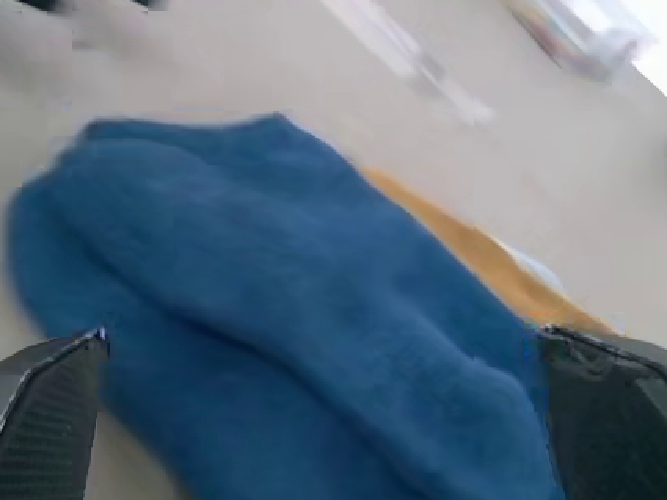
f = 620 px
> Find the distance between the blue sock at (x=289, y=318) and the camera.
16.3 centimetres, roughly.
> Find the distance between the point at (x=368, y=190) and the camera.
22.3 centimetres, roughly.
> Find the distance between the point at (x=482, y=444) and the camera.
16.7 centimetres, roughly.
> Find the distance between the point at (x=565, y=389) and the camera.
9.3 centimetres, roughly.
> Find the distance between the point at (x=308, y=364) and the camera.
15.9 centimetres, roughly.
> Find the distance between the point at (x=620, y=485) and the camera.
7.7 centimetres, roughly.
